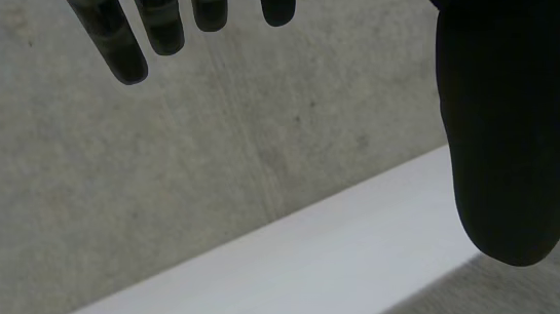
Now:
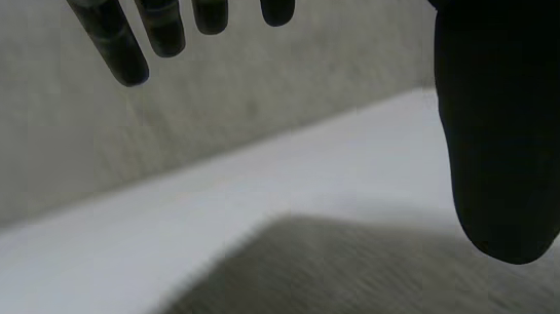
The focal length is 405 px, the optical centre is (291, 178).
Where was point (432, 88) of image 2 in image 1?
hidden
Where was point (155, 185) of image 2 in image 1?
[281, 225]
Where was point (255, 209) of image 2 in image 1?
[404, 239]
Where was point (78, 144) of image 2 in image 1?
[209, 191]
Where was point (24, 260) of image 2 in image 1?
[179, 305]
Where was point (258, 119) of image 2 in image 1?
[370, 152]
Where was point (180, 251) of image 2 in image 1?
[341, 287]
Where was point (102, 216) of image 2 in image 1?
[239, 258]
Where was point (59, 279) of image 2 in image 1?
out of view
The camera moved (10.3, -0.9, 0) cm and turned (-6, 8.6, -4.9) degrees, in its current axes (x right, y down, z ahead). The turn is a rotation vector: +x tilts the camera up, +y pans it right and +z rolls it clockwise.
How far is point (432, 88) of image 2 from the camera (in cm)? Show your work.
In image 1: hidden, so can't triangulate
Depth by eye ≈ 95.5 cm
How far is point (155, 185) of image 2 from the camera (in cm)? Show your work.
In image 1: (281, 225)
Lens distortion: small
With the camera's turn undone = (281, 225) rotated by (6, -8.6, 4.9) degrees = (218, 179)
Parallax in x = 218 − 155 = 63 px
Pixels from centre = 218 − 291 = -73 px
Depth = (focal length × move right − pixels from centre × move ahead) / parallax = (405 × 10.3 − (-73) × 0) / 63 = (4171.5 − 0) / 63 = 4171.5 / 63 = 66.2 cm
